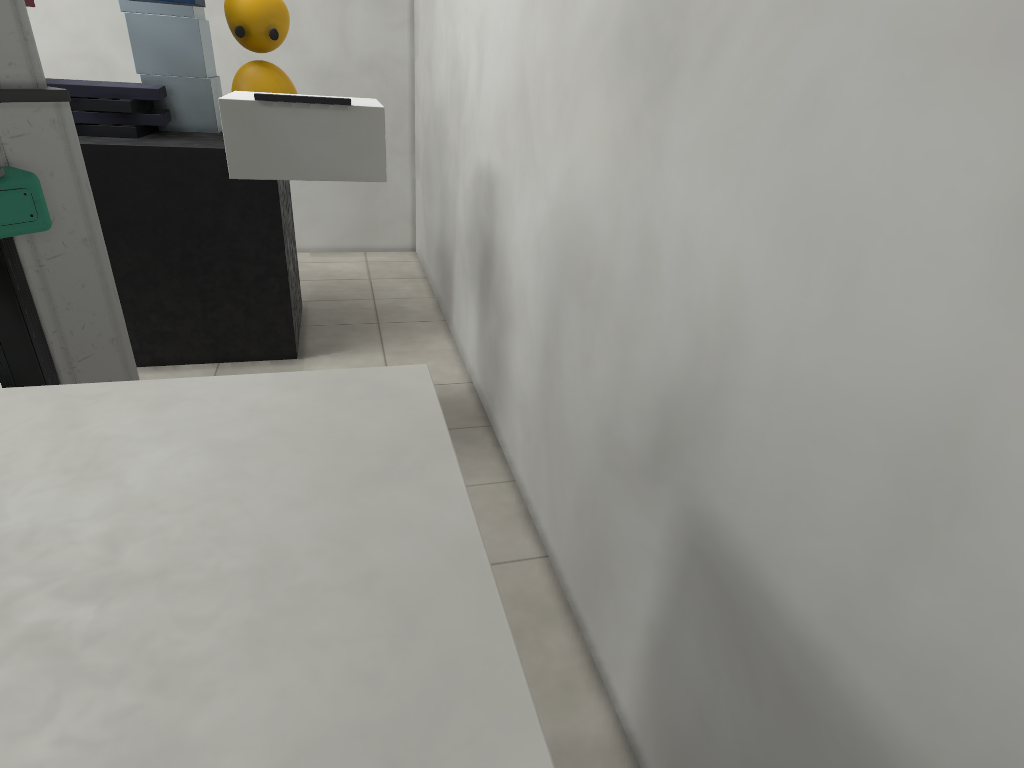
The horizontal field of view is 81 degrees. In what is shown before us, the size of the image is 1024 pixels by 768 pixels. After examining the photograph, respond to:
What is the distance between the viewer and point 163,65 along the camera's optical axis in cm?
205.4

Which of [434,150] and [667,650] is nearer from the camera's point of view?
[667,650]

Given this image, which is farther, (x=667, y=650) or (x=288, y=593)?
(x=667, y=650)

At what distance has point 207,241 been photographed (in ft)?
6.61

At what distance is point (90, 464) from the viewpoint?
484mm

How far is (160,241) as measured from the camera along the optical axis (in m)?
1.98

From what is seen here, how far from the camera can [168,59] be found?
6.726ft

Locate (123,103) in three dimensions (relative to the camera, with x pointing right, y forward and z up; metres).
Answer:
(-1.227, 1.900, 0.886)

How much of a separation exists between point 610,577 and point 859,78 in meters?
0.86

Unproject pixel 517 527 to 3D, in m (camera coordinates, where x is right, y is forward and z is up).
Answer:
(0.014, 1.542, -0.368)

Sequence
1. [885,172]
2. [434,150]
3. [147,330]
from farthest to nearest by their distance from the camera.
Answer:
1. [434,150]
2. [147,330]
3. [885,172]

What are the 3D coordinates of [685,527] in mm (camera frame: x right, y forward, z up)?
(241, 837, -200)

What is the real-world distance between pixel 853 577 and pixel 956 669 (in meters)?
0.10

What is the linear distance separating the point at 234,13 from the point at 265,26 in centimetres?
9.5

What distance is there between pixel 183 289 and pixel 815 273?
2069 millimetres

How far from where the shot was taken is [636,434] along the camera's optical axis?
37.93 inches

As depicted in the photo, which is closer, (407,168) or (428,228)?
(428,228)

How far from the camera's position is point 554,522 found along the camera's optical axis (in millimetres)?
1398

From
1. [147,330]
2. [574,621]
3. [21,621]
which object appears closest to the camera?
[21,621]

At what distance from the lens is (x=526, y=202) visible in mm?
1446

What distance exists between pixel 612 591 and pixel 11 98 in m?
1.18

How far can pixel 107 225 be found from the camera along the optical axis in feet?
6.29

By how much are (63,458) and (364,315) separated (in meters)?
2.28
